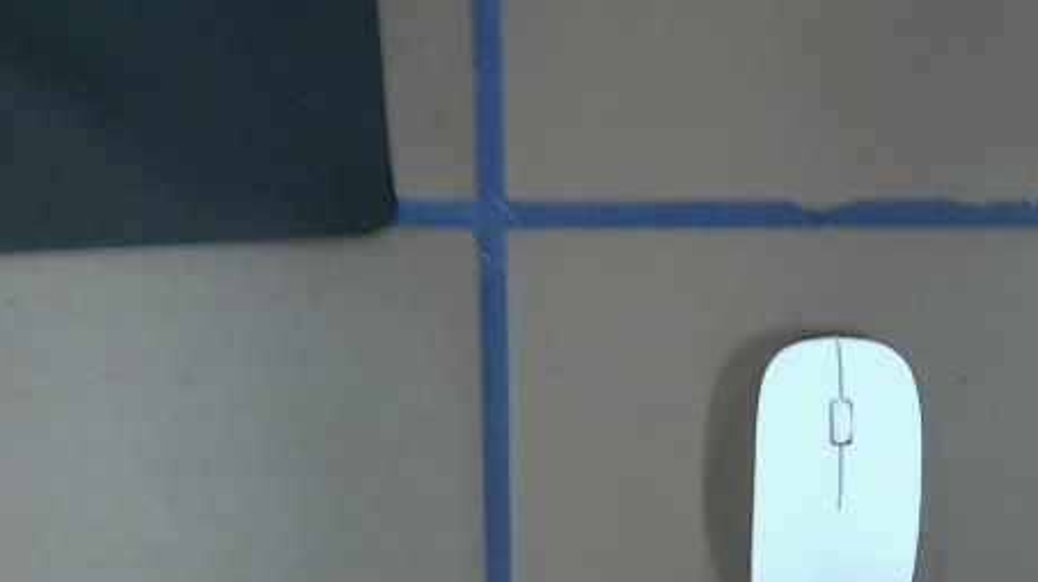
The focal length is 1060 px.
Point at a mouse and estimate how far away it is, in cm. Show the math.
Pixel: (839, 418)
Opposite edges: (755, 488), (919, 488)
Span in the image = 919 − 755 = 164 px
True span ≈ 5.6 cm
Depth = focal length × true span ÷ span in the image = 1060 × 5.6 ÷ 164 = 36.2 cm
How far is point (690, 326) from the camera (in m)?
0.37
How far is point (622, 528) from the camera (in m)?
0.39
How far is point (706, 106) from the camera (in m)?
0.35
